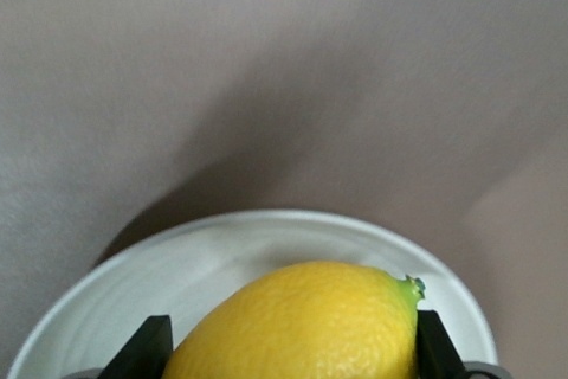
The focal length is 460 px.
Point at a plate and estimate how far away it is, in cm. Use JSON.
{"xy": [180, 272], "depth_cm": 17.3}
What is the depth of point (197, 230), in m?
0.163
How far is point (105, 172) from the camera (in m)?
0.168
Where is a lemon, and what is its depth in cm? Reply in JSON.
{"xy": [305, 355], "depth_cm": 11.6}
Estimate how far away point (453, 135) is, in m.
0.184
